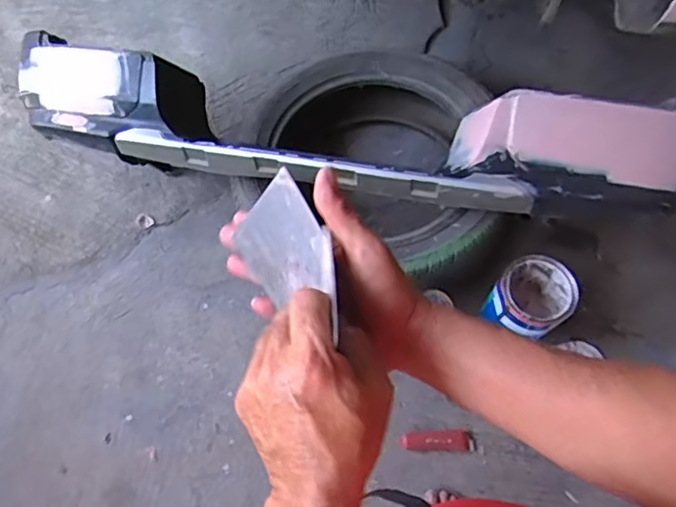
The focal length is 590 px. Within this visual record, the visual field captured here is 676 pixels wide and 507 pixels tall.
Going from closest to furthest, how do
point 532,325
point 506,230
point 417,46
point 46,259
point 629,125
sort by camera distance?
point 629,125, point 532,325, point 506,230, point 46,259, point 417,46

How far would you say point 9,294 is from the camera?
1923mm

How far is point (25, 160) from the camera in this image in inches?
84.33

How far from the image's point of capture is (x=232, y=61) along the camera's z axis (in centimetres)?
231.8

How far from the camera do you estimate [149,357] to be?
175.3cm

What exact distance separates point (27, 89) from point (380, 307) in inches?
66.57

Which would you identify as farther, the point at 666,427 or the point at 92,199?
the point at 92,199

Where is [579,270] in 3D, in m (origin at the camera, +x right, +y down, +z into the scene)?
(0.736, 0.054, 1.877)

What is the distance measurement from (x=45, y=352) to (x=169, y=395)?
1.513 ft

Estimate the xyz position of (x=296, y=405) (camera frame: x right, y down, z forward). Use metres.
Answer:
(-0.025, 0.089, 0.343)

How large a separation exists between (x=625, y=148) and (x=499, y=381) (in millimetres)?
1189

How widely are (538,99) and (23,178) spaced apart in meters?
1.78

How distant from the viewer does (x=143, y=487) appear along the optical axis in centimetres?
155.1

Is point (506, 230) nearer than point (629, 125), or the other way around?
point (629, 125)

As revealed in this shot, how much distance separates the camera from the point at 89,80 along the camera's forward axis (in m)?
1.60

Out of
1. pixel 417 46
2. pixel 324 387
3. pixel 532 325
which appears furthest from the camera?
pixel 417 46

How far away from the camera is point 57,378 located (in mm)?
1740

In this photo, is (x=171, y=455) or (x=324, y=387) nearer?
(x=324, y=387)

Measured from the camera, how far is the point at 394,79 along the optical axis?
6.115 ft

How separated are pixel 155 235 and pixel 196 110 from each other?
0.49m

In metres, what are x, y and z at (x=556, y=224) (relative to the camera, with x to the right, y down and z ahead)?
(0.663, -0.086, 1.860)

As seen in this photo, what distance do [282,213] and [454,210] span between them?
112.0 centimetres

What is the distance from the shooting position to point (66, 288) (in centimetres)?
188.2
